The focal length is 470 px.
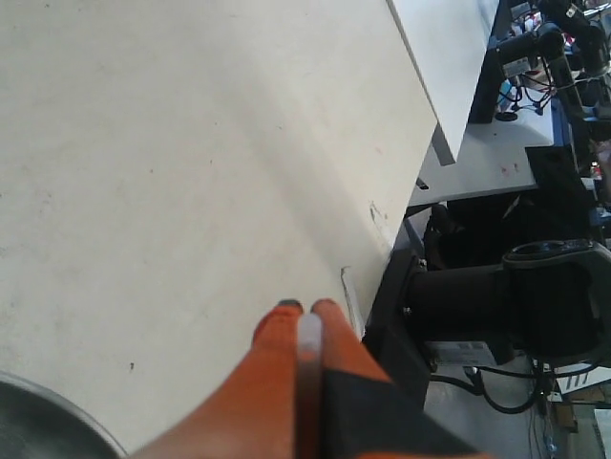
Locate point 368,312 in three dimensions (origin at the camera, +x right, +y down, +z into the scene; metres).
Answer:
(0.062, 0.100, 0.453)

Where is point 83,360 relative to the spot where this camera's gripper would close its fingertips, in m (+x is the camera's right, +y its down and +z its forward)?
(-0.105, 0.040, 0.103)

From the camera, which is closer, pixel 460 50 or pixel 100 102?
pixel 100 102

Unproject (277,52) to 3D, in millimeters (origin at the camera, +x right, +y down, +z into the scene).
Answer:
(-23, -137, 414)

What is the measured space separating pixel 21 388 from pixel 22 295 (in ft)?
0.139

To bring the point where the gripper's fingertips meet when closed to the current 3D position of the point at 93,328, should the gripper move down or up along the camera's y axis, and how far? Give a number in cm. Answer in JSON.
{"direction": "down", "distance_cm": 2.6}

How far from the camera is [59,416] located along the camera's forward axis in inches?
7.62

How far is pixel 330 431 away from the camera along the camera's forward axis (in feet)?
0.227

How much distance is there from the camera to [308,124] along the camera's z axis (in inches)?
16.97

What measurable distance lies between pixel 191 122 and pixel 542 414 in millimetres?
4306

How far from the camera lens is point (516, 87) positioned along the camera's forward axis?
146.6cm

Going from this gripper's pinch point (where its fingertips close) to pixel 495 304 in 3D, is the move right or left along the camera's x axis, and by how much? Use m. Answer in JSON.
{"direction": "right", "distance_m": 0.169}

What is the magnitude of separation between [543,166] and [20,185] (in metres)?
1.620

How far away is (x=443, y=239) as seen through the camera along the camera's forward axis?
6.551ft

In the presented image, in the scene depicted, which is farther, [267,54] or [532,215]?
[532,215]

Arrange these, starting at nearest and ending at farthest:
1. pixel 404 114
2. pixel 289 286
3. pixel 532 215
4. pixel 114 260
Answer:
1. pixel 114 260
2. pixel 289 286
3. pixel 404 114
4. pixel 532 215

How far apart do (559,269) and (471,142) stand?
1.332 metres

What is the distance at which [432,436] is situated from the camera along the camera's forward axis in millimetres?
64

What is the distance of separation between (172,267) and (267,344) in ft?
0.643

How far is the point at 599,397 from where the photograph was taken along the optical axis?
148.87 inches

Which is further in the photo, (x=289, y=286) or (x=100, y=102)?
(x=289, y=286)

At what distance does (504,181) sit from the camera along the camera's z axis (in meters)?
1.633

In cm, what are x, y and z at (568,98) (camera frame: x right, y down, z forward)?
(68.2, -28.1, 122.3)

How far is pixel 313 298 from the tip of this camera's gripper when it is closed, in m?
0.265

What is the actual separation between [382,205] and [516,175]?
1.255 metres

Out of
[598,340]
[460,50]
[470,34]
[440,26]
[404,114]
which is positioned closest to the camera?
[598,340]

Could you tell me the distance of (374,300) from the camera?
1.527 feet
